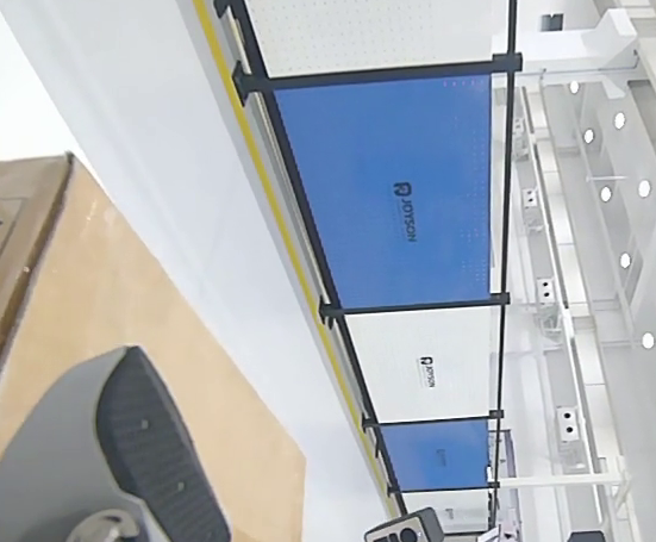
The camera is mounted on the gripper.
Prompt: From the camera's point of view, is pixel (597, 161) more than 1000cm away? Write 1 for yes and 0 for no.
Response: 0

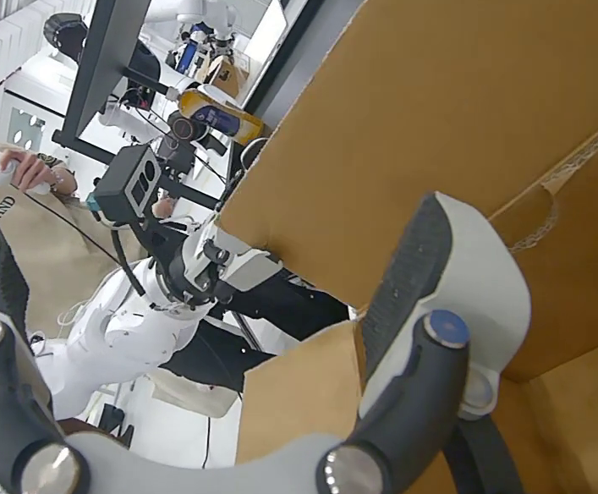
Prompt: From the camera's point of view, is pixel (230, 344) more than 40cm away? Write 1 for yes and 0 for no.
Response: 1

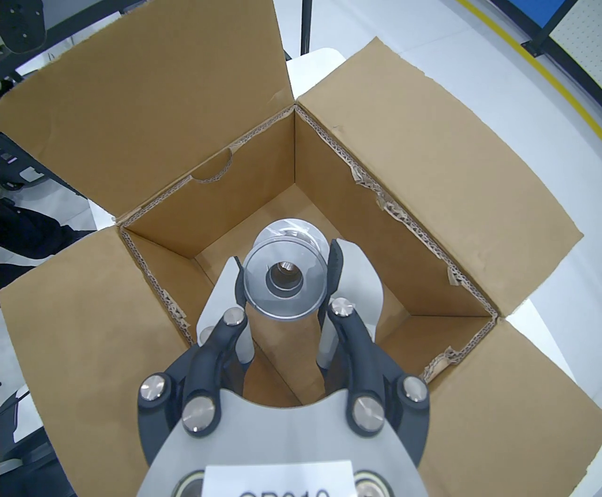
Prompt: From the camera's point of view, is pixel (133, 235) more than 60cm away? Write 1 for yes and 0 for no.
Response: 0

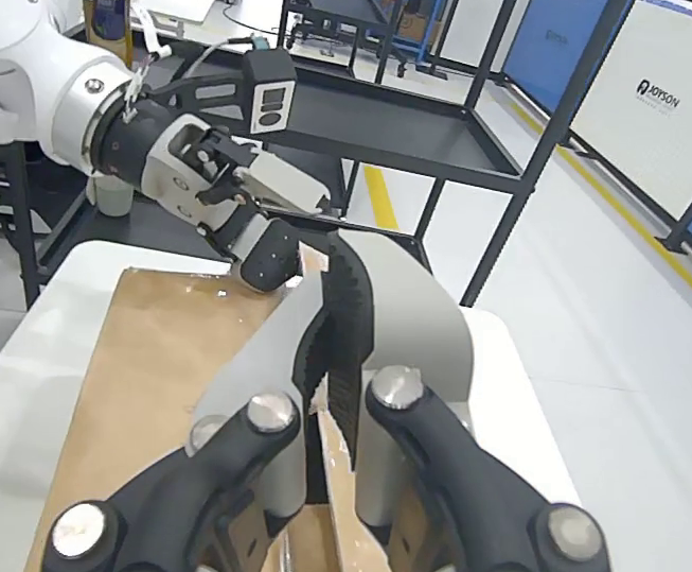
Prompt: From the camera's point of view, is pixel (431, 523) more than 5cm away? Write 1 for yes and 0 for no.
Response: 1

